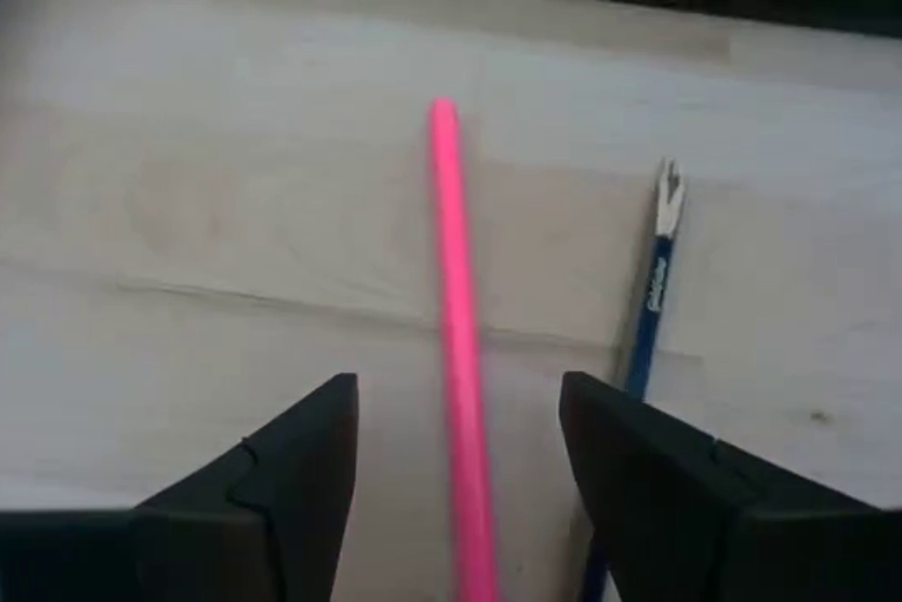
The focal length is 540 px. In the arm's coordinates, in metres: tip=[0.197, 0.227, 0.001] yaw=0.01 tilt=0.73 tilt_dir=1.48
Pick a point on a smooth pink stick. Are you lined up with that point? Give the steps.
Smooth pink stick: at (456, 318)
Where the gripper would land if it went straight down: (452, 413)
Gap right in the picture ≈ 0.001 m
Gap up in the picture ≈ 0.023 m
Picture right, in the arm's axes = (cos(yaw), sin(yaw)) = (cos(0.01), sin(0.01)) = (1.000, 0.010)
Picture up, in the arm's axes = (-sin(yaw), cos(yaw)) = (-0.010, 1.000)
Move = gap right × picture right + gap up × picture up = 0.001 × (1.000, 0.010) + 0.023 × (-0.010, 1.000) = (0.001, 0.023) m
New position = tip + move = (0.197, 0.227) + (0.001, 0.023) = (0.198, 0.250) m
Distance to move = √(0.001² + 0.023²) = 0.023 m
Lined up (within 0.02 m)? 0.023 ≥ 0.02, so no
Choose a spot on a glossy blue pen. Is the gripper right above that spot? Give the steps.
Glossy blue pen: at (652, 301)
Where the gripper would land if it went straight down: (452, 413)
Gap right in the picture ≈ 0.051 m
Gap up in the picture ≈ 0.028 m
Picture right, in the arm's axes = (cos(yaw), sin(yaw)) = (cos(0.01), sin(0.01)) = (1.000, 0.010)
Picture up, in the arm's axes = (-sin(yaw), cos(yaw)) = (-0.010, 1.000)
Move = gap right × picture right + gap up × picture up = 0.051 × (1.000, 0.010) + 0.028 × (-0.010, 1.000) = (0.051, 0.029) m
New position = tip + move = (0.197, 0.227) + (0.051, 0.029) = (0.248, 0.256) m
Distance to move = √(0.051² + 0.029²) = 0.059 m
Lined up (within 0.02 m)? 0.059 ≥ 0.02, so no
